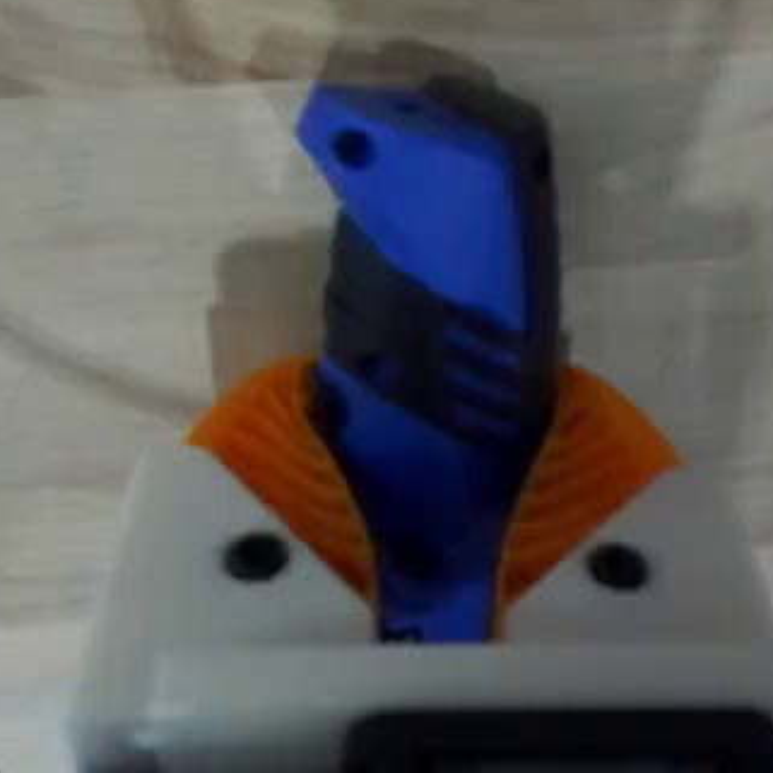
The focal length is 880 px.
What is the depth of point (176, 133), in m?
0.17
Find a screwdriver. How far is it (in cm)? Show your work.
Pixel: (429, 220)
Edge pixels: (318, 364), (558, 350)
Span in the image = √((558 − 318)² + (364 − 350)²) = 240 px
Physical span ≈ 5.0 cm
Distance from the camera = focal length × physical span ÷ span in the image = 880 × 5.0 ÷ 240 = 18.3 cm
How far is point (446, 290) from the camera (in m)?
0.17
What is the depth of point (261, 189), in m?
0.17
